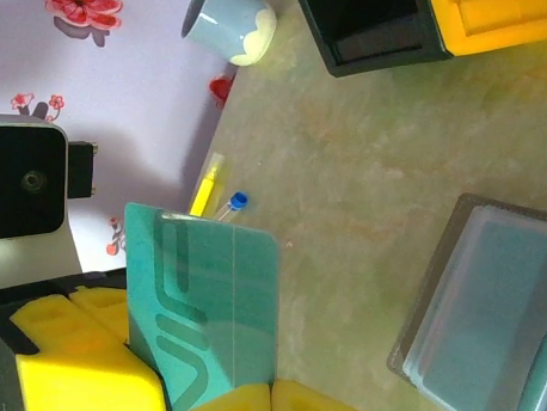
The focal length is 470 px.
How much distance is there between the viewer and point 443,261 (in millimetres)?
254

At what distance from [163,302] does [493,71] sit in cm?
23.8

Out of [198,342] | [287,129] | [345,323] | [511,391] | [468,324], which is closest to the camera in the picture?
[198,342]

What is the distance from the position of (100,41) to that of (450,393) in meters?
0.66

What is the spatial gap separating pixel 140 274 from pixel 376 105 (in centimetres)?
27.6

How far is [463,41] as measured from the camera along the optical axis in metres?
0.24

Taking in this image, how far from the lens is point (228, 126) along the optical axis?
621mm

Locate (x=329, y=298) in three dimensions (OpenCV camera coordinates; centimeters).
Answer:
(3.9, 6.6, 32.9)

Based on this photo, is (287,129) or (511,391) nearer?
(511,391)

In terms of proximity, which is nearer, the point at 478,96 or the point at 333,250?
the point at 478,96

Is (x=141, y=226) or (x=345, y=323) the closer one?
(x=141, y=226)

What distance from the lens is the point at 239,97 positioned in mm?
619

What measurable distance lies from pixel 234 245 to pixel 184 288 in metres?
0.02

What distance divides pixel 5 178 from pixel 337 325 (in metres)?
0.22

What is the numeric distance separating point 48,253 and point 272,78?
408 mm

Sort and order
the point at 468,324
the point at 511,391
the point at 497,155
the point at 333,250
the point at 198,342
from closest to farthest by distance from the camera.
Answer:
the point at 198,342 < the point at 511,391 < the point at 468,324 < the point at 497,155 < the point at 333,250

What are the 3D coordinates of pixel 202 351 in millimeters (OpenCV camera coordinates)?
(-16, 33, 105)

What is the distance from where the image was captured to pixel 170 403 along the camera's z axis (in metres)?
0.11

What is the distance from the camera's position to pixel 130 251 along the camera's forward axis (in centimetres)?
11.8

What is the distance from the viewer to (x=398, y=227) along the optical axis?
0.29 meters

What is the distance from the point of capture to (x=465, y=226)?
0.781 feet

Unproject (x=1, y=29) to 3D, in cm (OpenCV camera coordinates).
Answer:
(-36.8, -23.8, 62.4)

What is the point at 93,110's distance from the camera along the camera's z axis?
689mm
